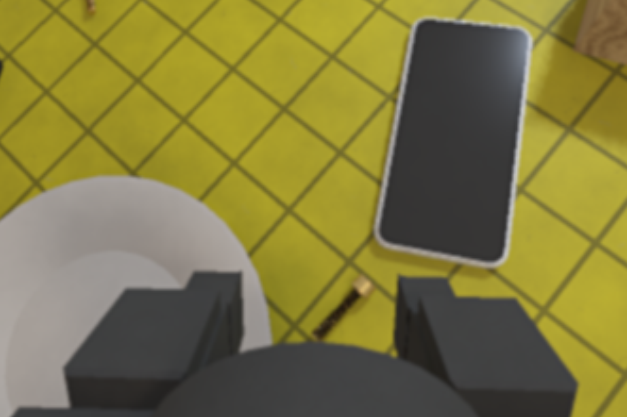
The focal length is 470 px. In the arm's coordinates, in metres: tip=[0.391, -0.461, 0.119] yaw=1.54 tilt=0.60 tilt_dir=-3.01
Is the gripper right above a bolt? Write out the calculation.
Bolt: at (346, 304)
Where the gripper would land if lowered vertically: (343, 312)
Gap right in the picture ≈ 0.001 m
Gap up in the picture ≈ 0.004 m
Picture right, in the arm's axes = (cos(yaw), sin(yaw)) = (cos(1.54), sin(1.54)) = (0.031, 1.000)
Picture up, in the arm's axes = (-sin(yaw), cos(yaw)) = (-1.000, 0.031)
Move = gap right × picture right + gap up × picture up = 0.001 × (0.031, 1.000) + 0.004 × (-1.000, 0.031) = (-0.004, 0.001) m
Goal = tip + move = (0.391, -0.461) + (-0.004, 0.001) = (0.387, -0.460) m
Length of the move = √((-0.004)² + 0.001²) = 0.004 m
Lined up (within 0.02 m)? 0.004 < 0.02, so yes
